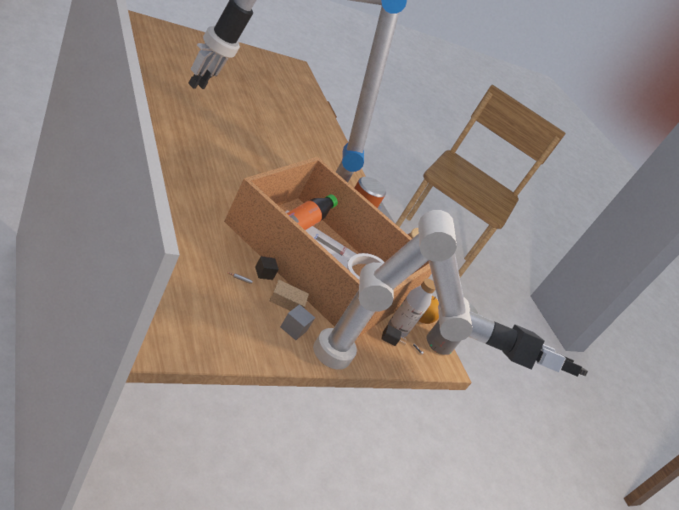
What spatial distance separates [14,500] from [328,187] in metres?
1.16

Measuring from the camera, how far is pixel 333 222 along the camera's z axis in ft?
5.45

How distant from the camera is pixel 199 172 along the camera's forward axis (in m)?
1.60

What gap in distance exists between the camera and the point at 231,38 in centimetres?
150.8

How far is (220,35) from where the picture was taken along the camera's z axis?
1503 mm

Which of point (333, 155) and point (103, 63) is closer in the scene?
point (103, 63)

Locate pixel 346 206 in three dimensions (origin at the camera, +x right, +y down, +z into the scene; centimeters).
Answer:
(1.7, -11.3, 162.4)

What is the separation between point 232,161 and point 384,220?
40.4cm

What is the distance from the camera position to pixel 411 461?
8.353 feet

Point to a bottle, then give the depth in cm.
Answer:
(412, 308), 143.8 cm

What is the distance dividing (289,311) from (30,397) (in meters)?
0.85

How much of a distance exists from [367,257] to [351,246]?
100mm

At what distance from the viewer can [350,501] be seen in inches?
90.52

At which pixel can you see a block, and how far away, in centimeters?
(297, 322), 132.0 centimeters

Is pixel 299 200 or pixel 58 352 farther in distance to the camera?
pixel 299 200

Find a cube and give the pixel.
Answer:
(266, 268)

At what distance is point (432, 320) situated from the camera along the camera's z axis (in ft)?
5.02

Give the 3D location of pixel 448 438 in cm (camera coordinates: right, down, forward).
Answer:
(42.1, 70.6, 271.8)

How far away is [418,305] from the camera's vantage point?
4.695 ft

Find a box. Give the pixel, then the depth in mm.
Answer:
[288, 296], 1380 mm

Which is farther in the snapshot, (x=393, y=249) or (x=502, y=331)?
(x=393, y=249)
